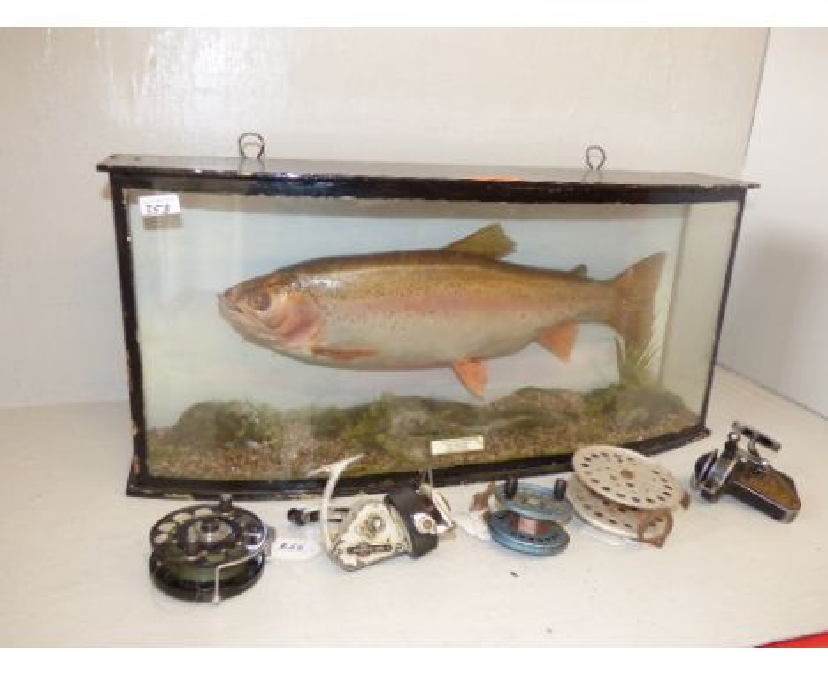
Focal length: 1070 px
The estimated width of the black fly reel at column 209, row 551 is 10.8 cm.
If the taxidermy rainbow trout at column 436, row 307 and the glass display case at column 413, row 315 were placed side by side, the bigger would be the glass display case.
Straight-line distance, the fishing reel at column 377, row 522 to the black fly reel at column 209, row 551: 14.8 cm.
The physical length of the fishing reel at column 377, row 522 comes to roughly 14.5 cm.
